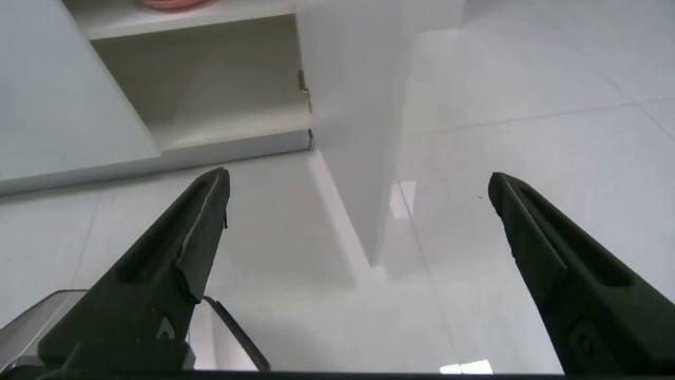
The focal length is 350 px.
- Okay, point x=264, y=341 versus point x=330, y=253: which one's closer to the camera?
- Point x=264, y=341
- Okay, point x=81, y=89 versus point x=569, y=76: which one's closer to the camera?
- Point x=81, y=89
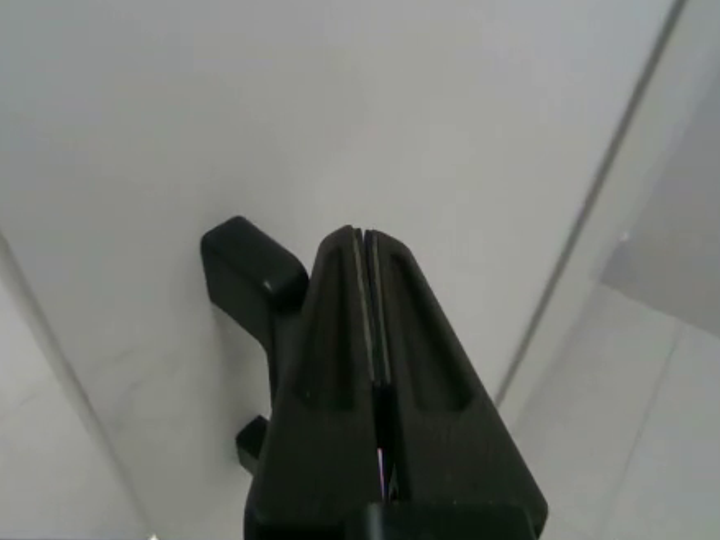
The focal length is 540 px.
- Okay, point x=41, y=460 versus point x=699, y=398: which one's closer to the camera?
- Point x=41, y=460
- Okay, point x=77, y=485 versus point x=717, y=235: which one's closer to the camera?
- Point x=77, y=485
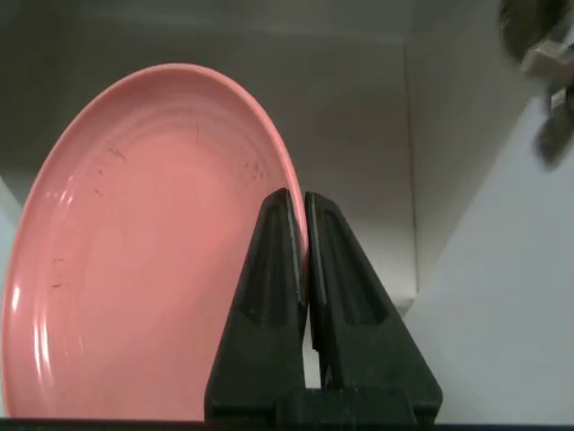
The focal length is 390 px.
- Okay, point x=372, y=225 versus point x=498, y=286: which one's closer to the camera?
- Point x=498, y=286
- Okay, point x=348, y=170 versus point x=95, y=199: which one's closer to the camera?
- Point x=95, y=199
